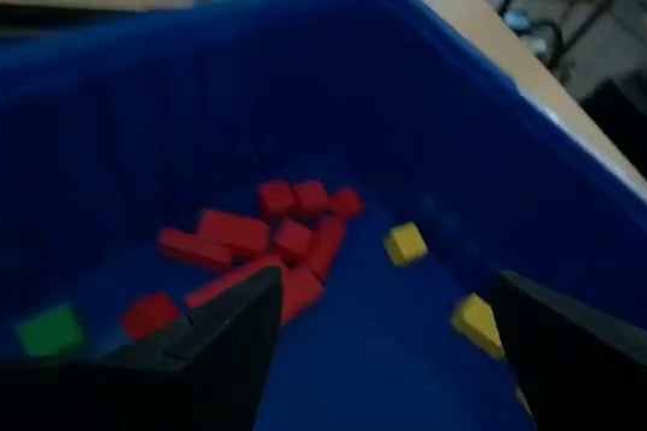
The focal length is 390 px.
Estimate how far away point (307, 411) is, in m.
0.32
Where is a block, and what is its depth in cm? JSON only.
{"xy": [49, 333], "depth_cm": 27.3}
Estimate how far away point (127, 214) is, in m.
0.30
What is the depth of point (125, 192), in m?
0.28
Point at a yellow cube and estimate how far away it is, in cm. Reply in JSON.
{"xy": [406, 246], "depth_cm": 40.2}
